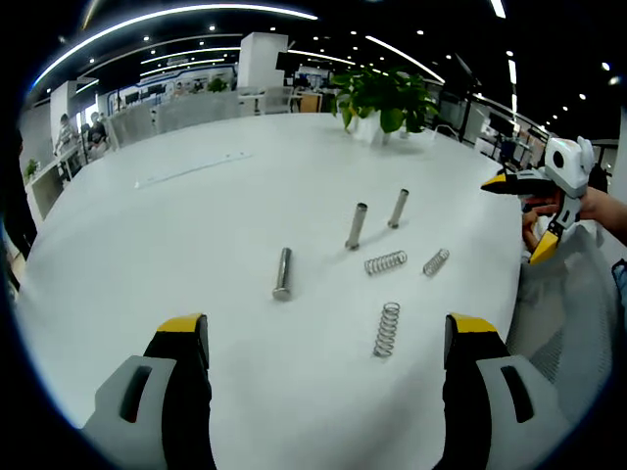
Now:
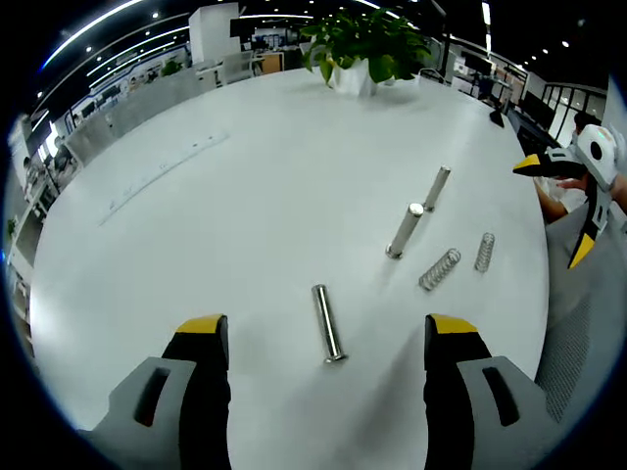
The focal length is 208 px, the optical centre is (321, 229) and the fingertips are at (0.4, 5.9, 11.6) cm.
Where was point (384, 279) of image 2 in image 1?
[338, 261]
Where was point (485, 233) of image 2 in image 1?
[442, 249]
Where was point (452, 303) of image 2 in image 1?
[391, 289]
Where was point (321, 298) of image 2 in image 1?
[284, 255]
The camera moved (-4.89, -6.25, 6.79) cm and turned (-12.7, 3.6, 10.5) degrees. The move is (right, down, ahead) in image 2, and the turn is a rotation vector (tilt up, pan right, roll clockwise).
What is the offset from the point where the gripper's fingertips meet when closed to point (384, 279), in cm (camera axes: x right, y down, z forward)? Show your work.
Match in image 1: (338, 261)
Lens distortion: small
With the camera's turn undone = (338, 261) rotated by (12.7, -3.6, -10.5) degrees = (326, 212)
Shift in y = 212 - 279 = -67 px
Pixels from centre = 212 - 229 = -17 px
Depth = (focal length * move down - pixels from centre * move ahead) / shift = (208 * (-6.25) - (-17) * 6.79) / (-67) = (-1300 - (-115.43)) / (-67) = -1184.57 / (-67) = 17.7 cm
Right of the camera ≈ 5.6 cm
Down from the camera ≈ 4.5 cm
From the fingertips = (right, down, depth) - fingertips = (5.6, 4.5, 17.7) - (0.4, 5.9, 11.6) = (5.2, -1.4, 6.1) cm
Between the fingers? no
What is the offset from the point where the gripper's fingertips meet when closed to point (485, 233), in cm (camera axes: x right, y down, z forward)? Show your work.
Match in image 1: (442, 249)
Lens distortion: too large to triangulate
Estimated depth ≈ 19.6 cm
Right of the camera ≈ 20.0 cm
Down from the camera ≈ 0.5 cm
From the fingertips = (right, down, depth) - fingertips = (20.0, 0.5, 19.6) - (0.4, 5.9, 11.6) = (19.6, -5.4, 8.0) cm
Between the fingers? no
